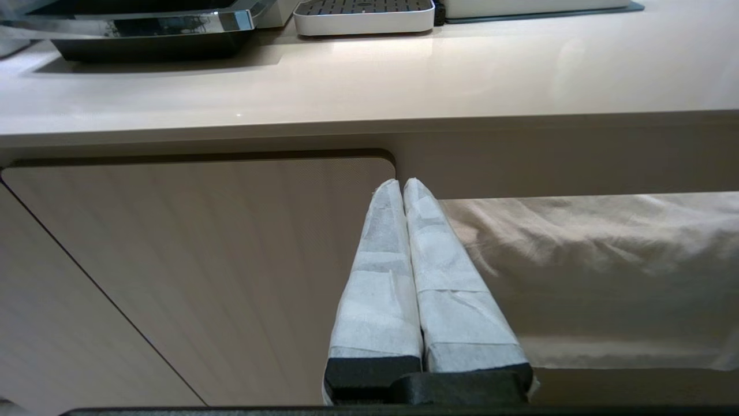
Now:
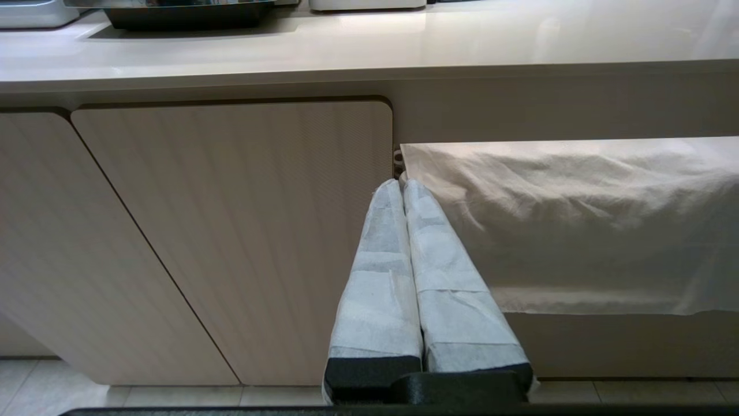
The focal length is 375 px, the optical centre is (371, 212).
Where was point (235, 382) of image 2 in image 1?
out of view
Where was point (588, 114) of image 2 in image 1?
[633, 166]
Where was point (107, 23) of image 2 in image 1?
[57, 54]
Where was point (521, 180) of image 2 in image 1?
[539, 219]
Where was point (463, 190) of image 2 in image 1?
[474, 232]
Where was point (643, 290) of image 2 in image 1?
[678, 342]
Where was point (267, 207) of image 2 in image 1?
[248, 269]
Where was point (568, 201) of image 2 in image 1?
[593, 244]
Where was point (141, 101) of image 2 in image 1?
[89, 155]
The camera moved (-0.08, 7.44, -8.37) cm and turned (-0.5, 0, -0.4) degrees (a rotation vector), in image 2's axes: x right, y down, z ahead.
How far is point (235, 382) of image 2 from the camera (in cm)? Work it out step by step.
Same point in image 1: out of view, so can't triangulate
Depth by eye ≈ 101.8 cm
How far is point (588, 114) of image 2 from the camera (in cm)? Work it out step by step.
Same point in image 1: (633, 166)
Lens distortion: small
Without the rotation = (633, 166) rotated by (0.5, 0, 0.4) degrees = (634, 165)
Disparity in y = 165 − 114 = 51 px
Pixels from centre = 165 − 212 = -47 px
Depth = (focal length × move down − pixels from centre × move ahead) / disparity = (375 × 7.44 − (-47) × (-8.37)) / 51 = (2790 − 393.39) / 51 = 2396.61 / 51 = 47.0 cm
